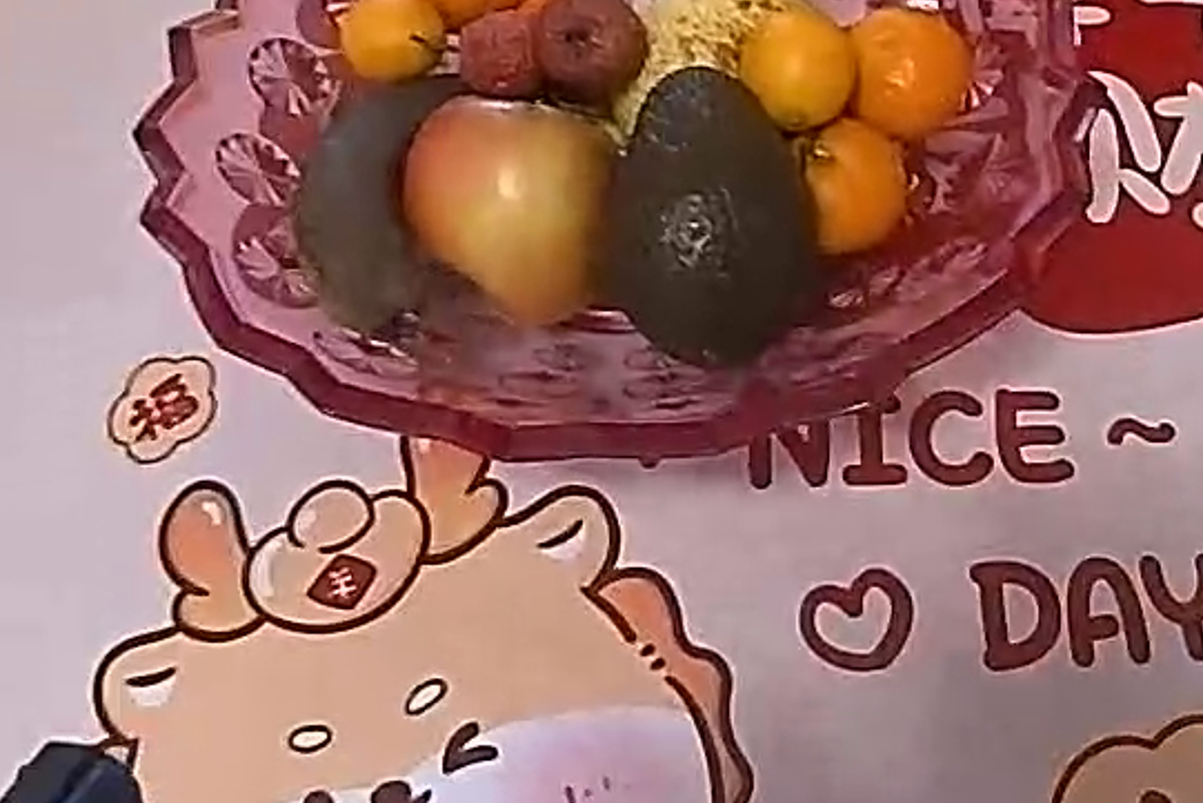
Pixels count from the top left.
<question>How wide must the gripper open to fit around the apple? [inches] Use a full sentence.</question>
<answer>The breadth of the apple is about 2.2 in.</answer>
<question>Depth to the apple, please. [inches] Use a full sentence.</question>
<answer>Measured from the camera, the apple is 14.2 in away.</answer>
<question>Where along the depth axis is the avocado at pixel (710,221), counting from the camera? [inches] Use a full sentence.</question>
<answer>Looking through the camera, the avocado at pixel (710,221) is about 13.7 in away.</answer>
